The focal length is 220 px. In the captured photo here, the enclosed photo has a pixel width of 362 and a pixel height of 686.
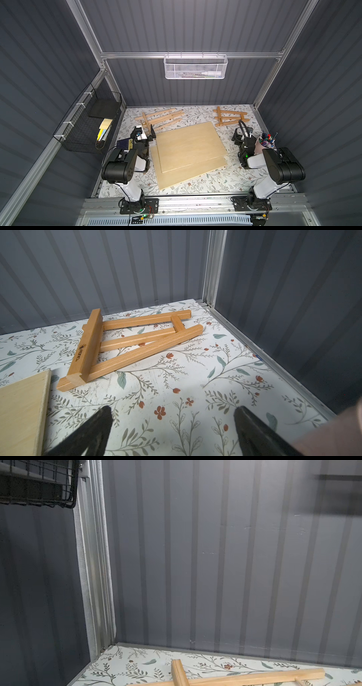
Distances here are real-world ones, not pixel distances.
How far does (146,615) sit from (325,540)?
399 mm

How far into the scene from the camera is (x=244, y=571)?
0.449 m

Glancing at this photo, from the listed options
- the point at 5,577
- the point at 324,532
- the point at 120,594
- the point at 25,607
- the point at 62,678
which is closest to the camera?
the point at 5,577

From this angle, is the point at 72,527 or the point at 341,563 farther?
the point at 72,527

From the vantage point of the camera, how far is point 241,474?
0.416 metres

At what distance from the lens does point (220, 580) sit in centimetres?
46.5

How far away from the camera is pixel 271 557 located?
430 mm

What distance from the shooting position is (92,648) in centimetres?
52.1

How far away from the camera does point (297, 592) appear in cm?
43.0

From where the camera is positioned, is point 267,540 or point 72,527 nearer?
point 267,540

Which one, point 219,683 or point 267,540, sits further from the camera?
point 267,540

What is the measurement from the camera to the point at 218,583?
0.467m

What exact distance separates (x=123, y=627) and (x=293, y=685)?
38.6 cm

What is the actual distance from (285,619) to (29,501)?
446mm

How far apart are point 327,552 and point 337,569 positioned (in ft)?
0.120

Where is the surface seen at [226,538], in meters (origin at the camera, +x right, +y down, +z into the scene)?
(0.093, -0.063, 0.445)

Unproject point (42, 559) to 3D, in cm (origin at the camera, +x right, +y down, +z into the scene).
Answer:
(-22.7, -1.9, 40.3)

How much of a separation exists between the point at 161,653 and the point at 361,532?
17.27 inches

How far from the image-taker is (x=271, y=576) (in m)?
0.438

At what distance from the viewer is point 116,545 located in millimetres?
506

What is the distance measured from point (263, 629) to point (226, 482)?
11.38 inches

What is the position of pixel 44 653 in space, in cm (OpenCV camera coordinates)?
(-23.4, 13.2, 40.6)

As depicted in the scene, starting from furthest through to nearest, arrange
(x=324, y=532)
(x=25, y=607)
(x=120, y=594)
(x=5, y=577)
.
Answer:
(x=120, y=594) > (x=324, y=532) > (x=25, y=607) > (x=5, y=577)
